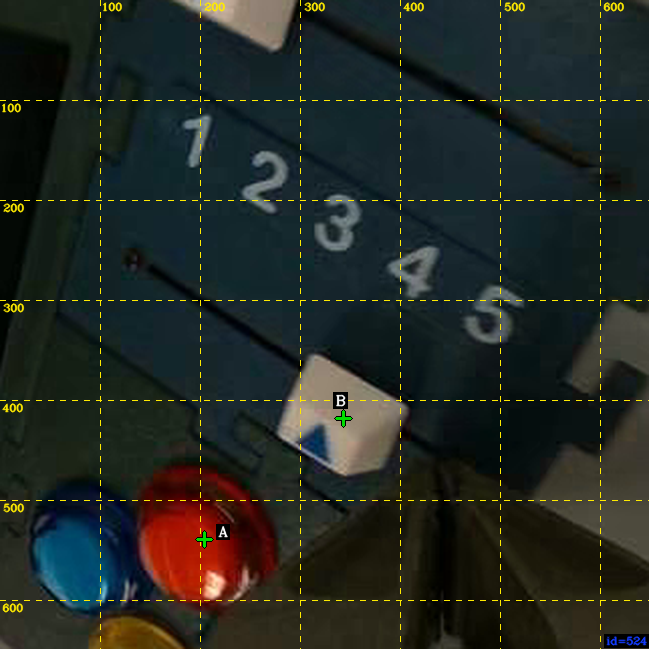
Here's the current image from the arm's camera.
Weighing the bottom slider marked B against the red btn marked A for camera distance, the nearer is the bottom slider.
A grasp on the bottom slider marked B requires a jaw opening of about 0.02 metres.
